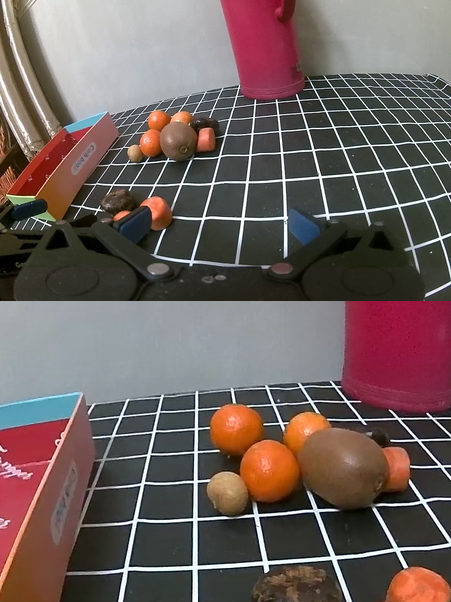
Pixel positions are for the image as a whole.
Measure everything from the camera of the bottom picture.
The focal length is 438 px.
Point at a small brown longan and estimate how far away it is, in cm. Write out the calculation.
Position in the image: (229, 493)
Edges: (217, 472), (239, 515)
Size in pixels = √((239 - 217)² + (515 - 472)²) = 48 px
True size ≈ 3.0 cm
Distance = focal length · true size / size in pixels = 438 · 3.0 / 48 = 27.4 cm
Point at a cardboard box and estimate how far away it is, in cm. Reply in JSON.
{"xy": [40, 505], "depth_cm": 20.7}
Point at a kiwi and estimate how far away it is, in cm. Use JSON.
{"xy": [344, 468], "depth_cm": 25.8}
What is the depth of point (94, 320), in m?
0.475
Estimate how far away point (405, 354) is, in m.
0.377
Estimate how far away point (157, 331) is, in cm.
48.4
